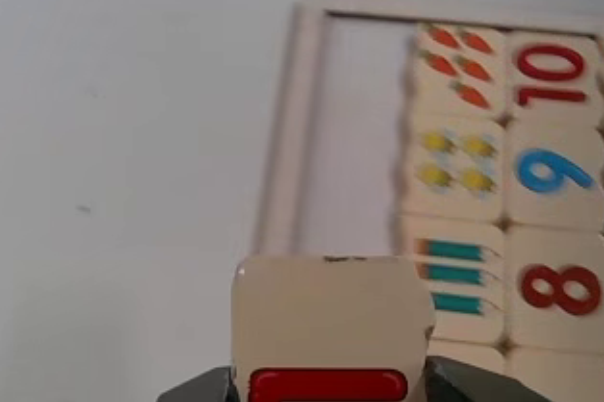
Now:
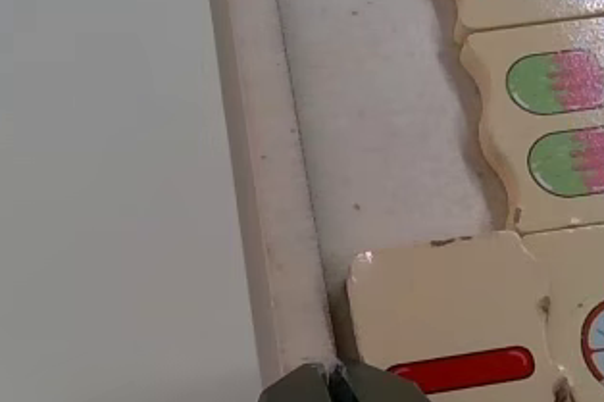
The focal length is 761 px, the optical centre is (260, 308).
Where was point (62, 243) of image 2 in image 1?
[110, 401]
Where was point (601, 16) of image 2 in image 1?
[487, 346]
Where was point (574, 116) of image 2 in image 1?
out of view
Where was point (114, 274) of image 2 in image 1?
out of view
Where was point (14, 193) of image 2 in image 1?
[90, 361]
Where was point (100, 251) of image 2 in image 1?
out of view
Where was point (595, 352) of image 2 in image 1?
out of view
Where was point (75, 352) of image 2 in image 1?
out of view
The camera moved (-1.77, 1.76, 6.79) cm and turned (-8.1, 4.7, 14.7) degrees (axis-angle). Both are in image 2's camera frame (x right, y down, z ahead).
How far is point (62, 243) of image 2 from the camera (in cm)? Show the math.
Match in image 1: (110, 401)
Lens distortion: small
Without the rotation = (110, 401) rotated by (8.1, -4.7, -14.7) degrees = (62, 338)
Parallax in y = 338 − 243 = 95 px
Pixels from centre = 338 − 308 = 30 px
Depth = (focal length × move down − pixels from centre × move ahead) ÷ parallax = (761 × 1.76 − 30 × 6.79) ÷ 95 = (1339.36 − 203.7) ÷ 95 = 1135.66 ÷ 95 = 12.0 cm
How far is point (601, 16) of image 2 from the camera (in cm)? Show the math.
Match in image 1: (487, 346)
Lens distortion: small
Without the rotation = (487, 346) rotated by (8.1, -4.7, -14.7) degrees = (411, 189)
Parallax in x = 411 − 601 = -190 px
Pixels from centre = 411 − 260 = 151 px
Depth = (focal length × move right − pixels from centre × move ahead) ÷ parallax = (761 × (-1.77) − 151 × 6.79) ÷ (-190) = (-1346.97 − 1025.29) ÷ (-190) = -2372.26 ÷ (-190) = 12.5 cm
